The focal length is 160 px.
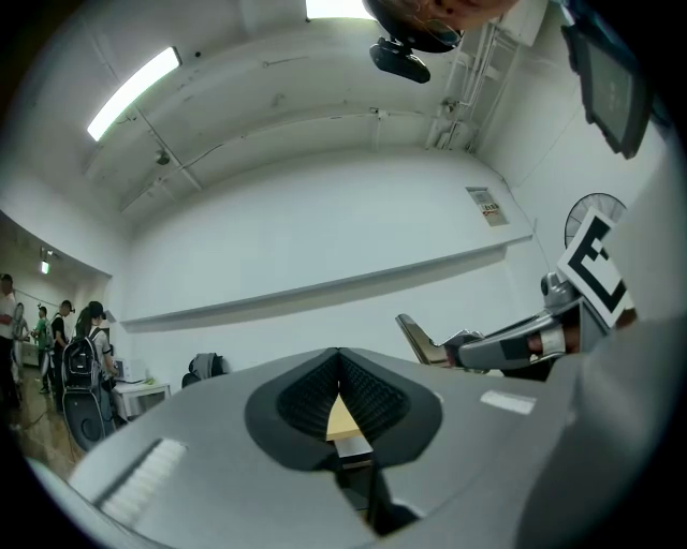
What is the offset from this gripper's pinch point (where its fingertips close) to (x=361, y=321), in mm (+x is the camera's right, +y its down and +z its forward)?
(137, 316, 1117)

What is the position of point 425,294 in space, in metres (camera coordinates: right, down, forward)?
(0.709, 0.175, 1.286)

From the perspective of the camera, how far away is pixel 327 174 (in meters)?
1.574

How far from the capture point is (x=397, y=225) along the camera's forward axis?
132.4 centimetres

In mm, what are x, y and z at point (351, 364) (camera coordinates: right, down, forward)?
(5, 55, 91)

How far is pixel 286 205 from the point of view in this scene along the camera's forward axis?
1426 mm

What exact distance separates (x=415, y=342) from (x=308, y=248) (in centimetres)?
116.8

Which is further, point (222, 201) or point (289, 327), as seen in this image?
point (222, 201)

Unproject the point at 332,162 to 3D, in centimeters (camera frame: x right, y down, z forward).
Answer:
(-11.9, -129.4, 165.3)

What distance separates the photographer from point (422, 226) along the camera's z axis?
1.321 metres

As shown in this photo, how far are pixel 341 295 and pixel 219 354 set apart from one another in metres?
1.202

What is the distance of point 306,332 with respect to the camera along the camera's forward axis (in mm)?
1200

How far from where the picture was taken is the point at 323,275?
1.178 m

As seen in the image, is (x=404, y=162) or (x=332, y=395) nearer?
(x=332, y=395)

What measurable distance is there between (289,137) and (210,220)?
126.9 centimetres

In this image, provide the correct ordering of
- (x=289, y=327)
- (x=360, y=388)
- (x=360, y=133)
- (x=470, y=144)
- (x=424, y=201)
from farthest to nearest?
(x=470, y=144) > (x=360, y=133) > (x=424, y=201) > (x=289, y=327) > (x=360, y=388)

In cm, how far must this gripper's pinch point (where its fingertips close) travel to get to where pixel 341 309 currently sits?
117.2

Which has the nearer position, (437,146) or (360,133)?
(360,133)

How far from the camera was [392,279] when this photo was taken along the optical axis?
1.335 metres

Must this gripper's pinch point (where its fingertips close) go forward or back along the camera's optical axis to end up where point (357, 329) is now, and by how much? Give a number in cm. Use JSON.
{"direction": "forward", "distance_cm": 109.4}

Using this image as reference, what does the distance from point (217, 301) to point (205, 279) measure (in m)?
0.276

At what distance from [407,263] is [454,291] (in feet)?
1.874

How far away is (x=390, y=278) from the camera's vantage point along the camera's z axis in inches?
52.70

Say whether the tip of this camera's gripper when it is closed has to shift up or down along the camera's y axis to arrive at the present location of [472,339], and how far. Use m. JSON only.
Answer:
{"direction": "down", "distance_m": 0.021}

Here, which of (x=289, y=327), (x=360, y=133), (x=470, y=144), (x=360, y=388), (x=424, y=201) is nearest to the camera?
(x=360, y=388)

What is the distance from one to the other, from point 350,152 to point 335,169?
1.377ft

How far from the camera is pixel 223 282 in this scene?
3.845ft
